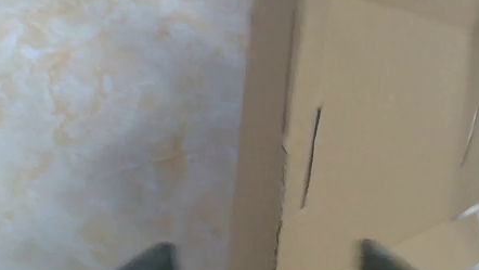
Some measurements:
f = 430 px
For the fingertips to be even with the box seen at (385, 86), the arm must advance 152mm.
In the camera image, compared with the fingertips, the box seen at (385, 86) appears higher.
